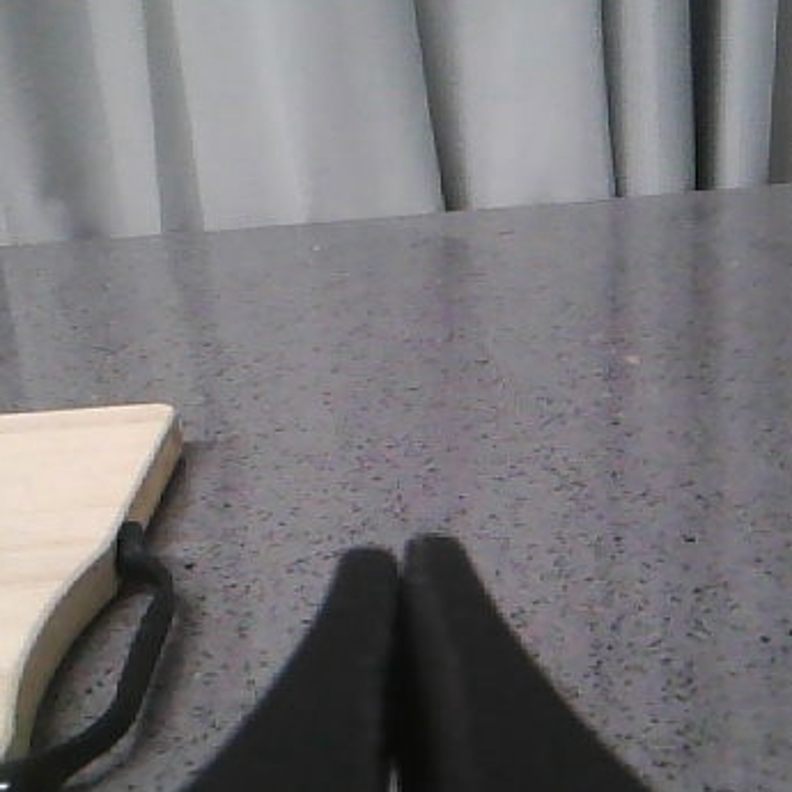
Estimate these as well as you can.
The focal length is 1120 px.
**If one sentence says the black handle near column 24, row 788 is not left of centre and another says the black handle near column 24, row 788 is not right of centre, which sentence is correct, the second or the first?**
the second

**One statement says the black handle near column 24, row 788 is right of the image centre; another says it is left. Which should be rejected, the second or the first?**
the first

